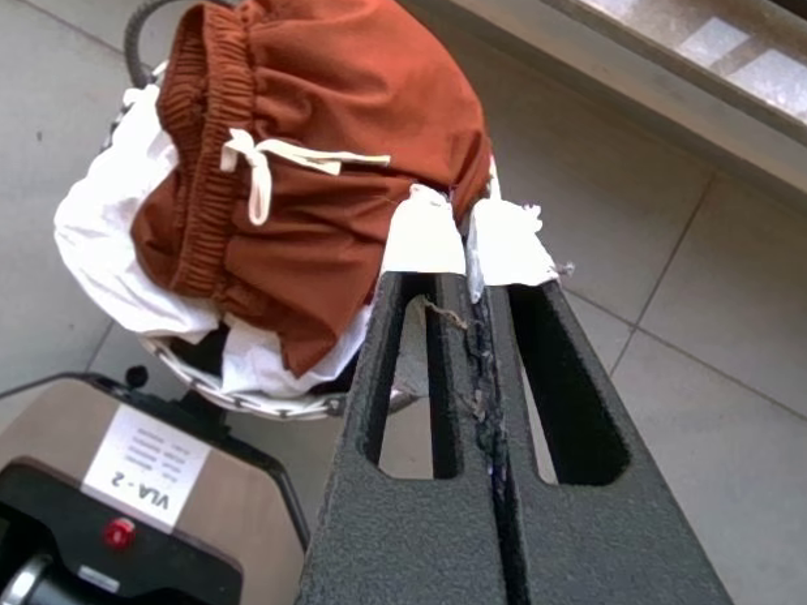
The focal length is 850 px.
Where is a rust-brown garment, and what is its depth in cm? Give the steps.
Pixel: (313, 67)
Edge pixels: (205, 298), (398, 4)
Apparent size = sqrt((398 - 205)**2 + (298 - 4)**2) = 352 px
Real size ~ 29.7 cm
Distance = focal length * real size / apparent size = 850 * 29.7 / 352 = 71.7 cm
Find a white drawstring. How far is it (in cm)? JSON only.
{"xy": [325, 162], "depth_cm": 65.5}
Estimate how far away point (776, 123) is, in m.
0.903
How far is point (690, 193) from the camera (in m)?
1.154
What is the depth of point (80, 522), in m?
0.857
